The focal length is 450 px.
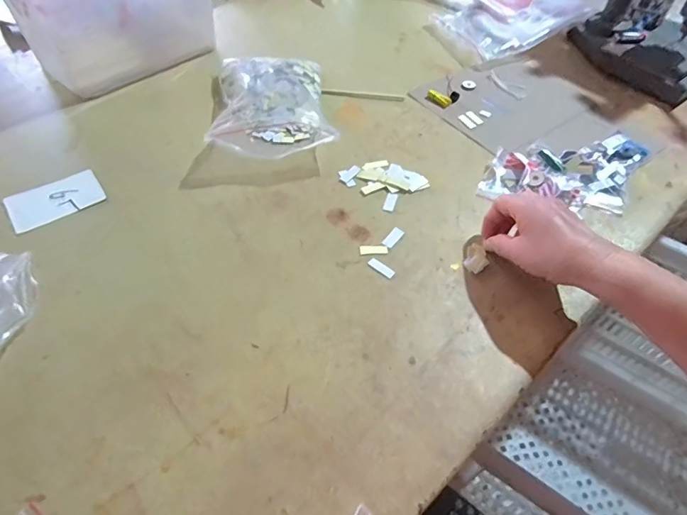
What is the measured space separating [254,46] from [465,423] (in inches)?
25.10

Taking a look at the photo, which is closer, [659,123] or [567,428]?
[659,123]

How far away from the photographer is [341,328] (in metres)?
0.408

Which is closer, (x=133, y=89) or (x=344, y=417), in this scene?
(x=344, y=417)

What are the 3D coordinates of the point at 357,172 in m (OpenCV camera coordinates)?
(0.016, -0.101, 0.531)

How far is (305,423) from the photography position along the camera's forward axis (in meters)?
0.354

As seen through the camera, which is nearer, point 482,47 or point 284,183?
point 284,183

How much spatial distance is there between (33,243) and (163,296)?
0.146 meters

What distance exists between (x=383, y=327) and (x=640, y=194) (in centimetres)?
37.3

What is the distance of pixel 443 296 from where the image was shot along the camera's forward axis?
1.412 feet

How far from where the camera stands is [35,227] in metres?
0.452

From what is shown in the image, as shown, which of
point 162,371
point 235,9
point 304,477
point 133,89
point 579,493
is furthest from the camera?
point 235,9

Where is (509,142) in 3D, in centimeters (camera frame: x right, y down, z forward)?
(22.4, -15.5, 60.1)

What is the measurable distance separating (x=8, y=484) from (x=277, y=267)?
264 millimetres

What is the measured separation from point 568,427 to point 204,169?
725 millimetres

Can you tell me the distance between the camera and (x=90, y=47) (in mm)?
551

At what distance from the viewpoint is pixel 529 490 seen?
42.1 cm

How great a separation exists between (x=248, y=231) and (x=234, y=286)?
0.071 meters

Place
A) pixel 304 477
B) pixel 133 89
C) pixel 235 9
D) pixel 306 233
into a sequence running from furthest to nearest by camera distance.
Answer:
pixel 235 9
pixel 133 89
pixel 306 233
pixel 304 477

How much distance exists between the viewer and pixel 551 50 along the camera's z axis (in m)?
0.773

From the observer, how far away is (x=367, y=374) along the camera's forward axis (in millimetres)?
382

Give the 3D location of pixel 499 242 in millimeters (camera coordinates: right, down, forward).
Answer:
(155, -15, 442)

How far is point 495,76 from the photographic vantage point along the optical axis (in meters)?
0.670
